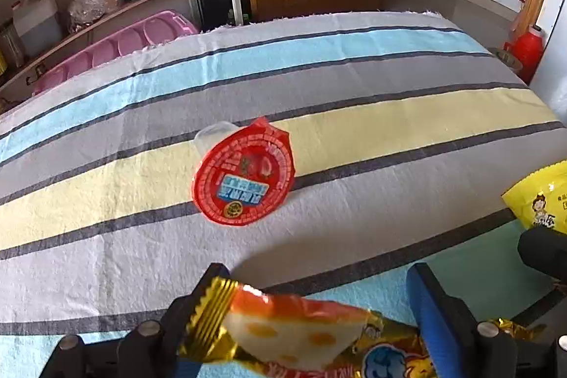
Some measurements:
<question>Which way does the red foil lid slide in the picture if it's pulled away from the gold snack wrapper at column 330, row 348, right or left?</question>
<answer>left</answer>
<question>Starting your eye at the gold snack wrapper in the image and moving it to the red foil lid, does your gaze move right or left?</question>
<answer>left</answer>
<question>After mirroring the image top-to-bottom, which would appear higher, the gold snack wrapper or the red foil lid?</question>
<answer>the gold snack wrapper</answer>
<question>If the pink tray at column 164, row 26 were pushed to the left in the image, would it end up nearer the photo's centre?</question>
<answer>no</answer>
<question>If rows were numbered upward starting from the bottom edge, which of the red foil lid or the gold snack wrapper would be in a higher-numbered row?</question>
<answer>the red foil lid</answer>
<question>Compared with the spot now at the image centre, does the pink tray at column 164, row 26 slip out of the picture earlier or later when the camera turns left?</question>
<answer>later</answer>
